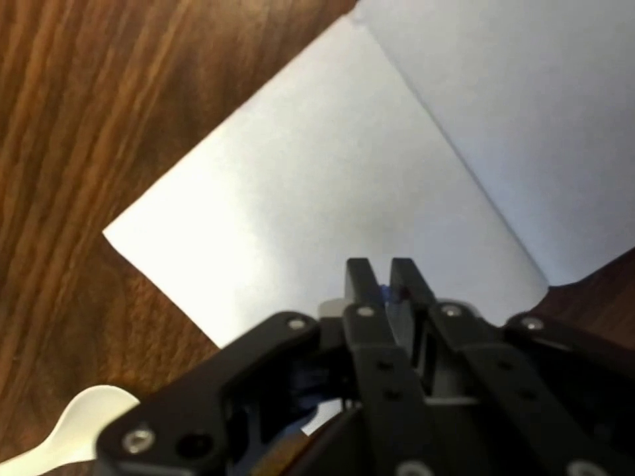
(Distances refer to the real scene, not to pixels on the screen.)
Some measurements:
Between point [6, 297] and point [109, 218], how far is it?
5.8 centimetres

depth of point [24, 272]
18.2 centimetres

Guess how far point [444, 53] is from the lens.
15.3 centimetres

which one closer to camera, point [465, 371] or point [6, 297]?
point [465, 371]

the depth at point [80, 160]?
16.5 centimetres

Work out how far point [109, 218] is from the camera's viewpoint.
17.4 centimetres

